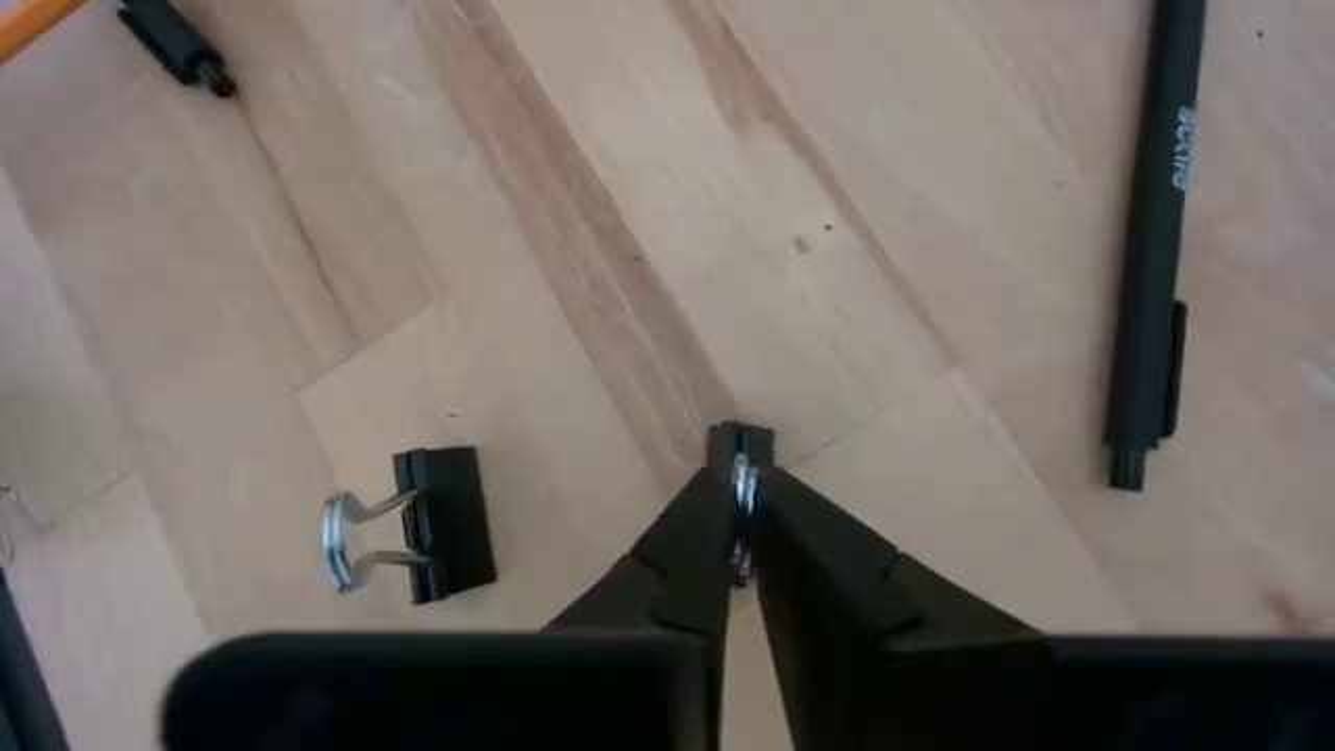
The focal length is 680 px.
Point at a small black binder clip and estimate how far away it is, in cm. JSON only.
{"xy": [447, 560], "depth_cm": 14.9}
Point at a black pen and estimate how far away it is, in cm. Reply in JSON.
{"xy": [1152, 313], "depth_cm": 14.1}
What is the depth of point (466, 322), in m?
0.166
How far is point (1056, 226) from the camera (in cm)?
15.1
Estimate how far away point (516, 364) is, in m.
0.163
